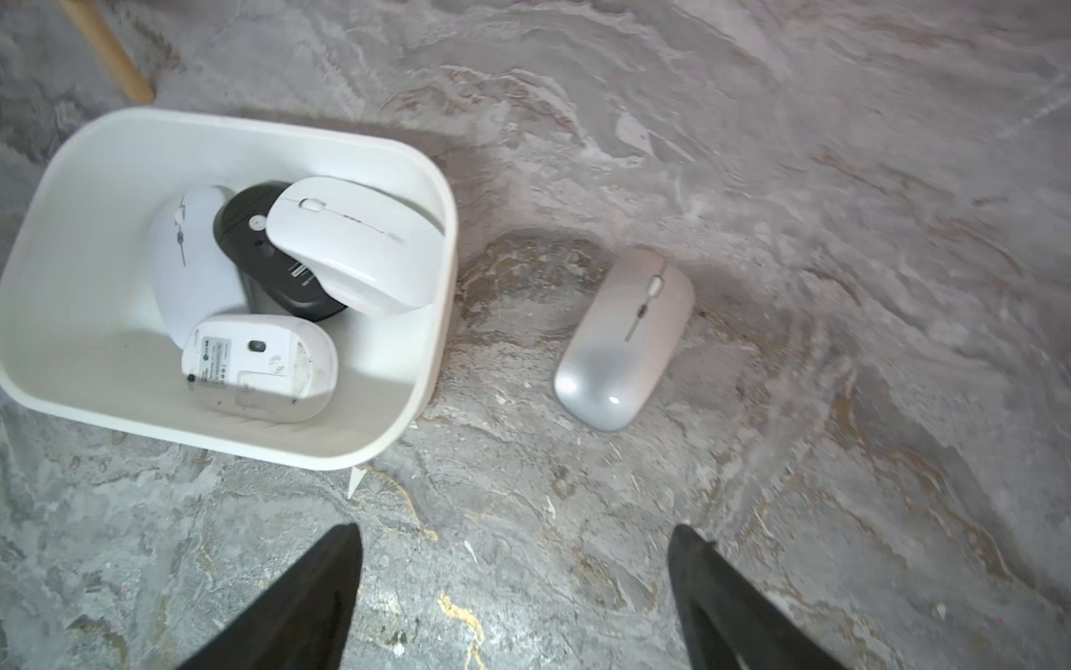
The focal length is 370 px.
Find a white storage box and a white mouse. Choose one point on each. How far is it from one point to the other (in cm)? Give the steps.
White storage box: pixel (91, 354), depth ≈ 23.1 cm
White mouse: pixel (370, 247), depth ≈ 21.9 cm
Offset across the image ≈ 18.7 cm
Depth offset = 23.1 − 21.9 = 1.2 cm
Straight-line distance = √(offset across the image² + depth offset²) = √(18.7² + 1.2²) = 18.7 cm
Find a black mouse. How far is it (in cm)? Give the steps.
Location: (284, 277)
Edge pixels: (242, 190), (301, 317)
Apparent size = √((301 − 242)² + (317 − 190)²) = 140 px
Physical size ≈ 8.9 cm
Distance = focal length × physical size / apparent size = 370 × 8.9 / 140 = 23.5 cm
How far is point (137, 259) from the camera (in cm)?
25.7
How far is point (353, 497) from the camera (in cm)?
24.0
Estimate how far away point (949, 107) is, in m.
0.267
